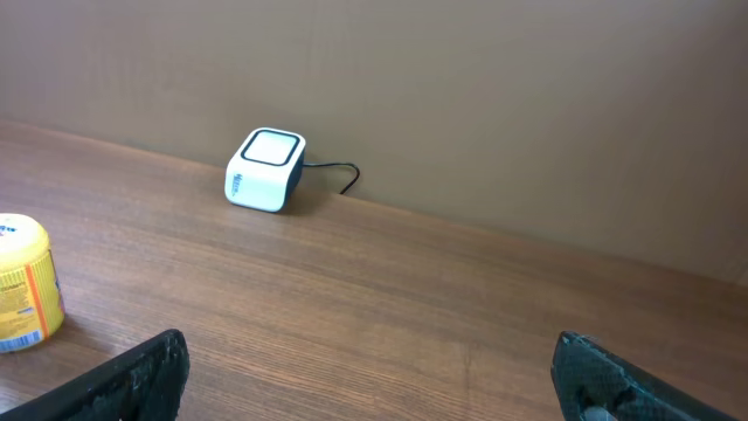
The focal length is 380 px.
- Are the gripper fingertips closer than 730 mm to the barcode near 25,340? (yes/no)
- yes
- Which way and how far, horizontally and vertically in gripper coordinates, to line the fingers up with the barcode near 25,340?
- left by 256 mm / down by 133 mm
